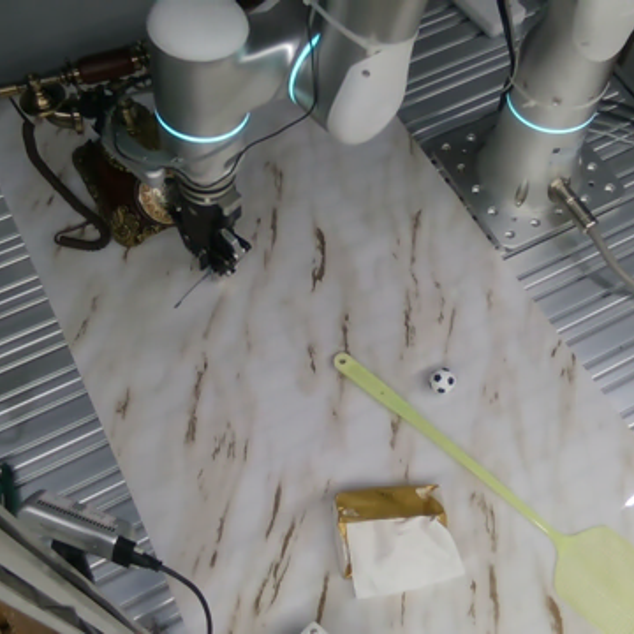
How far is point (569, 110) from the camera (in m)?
1.050
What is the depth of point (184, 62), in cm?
76.9
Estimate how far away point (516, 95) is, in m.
1.080
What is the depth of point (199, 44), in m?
0.750
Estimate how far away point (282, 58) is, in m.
0.811
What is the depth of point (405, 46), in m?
0.780
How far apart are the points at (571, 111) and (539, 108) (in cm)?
4.1
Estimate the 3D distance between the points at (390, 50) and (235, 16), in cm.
14.7
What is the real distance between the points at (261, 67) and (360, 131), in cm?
11.7
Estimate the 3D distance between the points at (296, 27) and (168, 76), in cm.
13.6
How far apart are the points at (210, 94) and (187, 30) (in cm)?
7.9
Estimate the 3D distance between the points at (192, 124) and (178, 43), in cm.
10.3
